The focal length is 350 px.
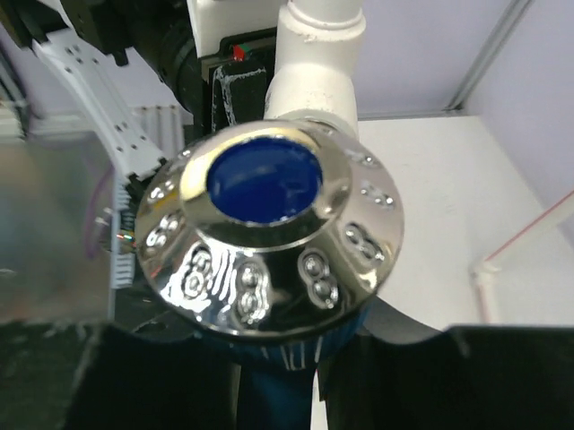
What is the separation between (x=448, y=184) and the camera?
73.4cm

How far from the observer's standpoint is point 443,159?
77.6 cm

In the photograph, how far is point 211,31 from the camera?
150mm

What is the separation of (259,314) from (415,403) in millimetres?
26

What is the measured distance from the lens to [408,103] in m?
0.90

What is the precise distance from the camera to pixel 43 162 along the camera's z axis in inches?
25.26

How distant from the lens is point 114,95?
0.44m

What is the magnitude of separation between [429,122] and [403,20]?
0.805 feet

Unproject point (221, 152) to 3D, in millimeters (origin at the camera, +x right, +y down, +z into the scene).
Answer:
(-14, -14, 72)

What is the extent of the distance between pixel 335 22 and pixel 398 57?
75.7 centimetres

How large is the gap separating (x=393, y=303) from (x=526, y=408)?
1.892 ft

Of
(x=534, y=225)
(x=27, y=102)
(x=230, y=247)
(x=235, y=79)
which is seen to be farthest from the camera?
(x=27, y=102)

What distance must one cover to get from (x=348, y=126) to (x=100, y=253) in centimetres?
54.6

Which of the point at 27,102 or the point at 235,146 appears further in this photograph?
the point at 27,102

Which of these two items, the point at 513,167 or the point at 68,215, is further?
the point at 513,167

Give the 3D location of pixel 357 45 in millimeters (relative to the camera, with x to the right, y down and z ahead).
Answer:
(24, -62, 123)

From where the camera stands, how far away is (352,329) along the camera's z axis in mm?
62

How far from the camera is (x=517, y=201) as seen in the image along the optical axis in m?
0.73

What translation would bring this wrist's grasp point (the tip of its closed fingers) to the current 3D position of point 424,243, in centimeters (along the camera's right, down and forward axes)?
(25.4, 2.6, 49.6)

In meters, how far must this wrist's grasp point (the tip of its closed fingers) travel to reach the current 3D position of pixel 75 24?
0.23

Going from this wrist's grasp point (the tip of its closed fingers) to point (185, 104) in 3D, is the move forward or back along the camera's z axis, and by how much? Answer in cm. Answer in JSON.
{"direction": "forward", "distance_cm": 5.7}

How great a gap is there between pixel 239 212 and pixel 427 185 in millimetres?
726

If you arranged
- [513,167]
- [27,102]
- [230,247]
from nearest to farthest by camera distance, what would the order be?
[230,247]
[27,102]
[513,167]

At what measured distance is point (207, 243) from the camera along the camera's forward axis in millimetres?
62

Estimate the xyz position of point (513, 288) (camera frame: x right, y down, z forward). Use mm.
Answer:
(398, 122, 612)

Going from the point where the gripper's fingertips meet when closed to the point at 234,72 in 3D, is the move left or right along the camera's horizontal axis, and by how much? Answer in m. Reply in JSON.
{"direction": "left", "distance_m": 0.021}
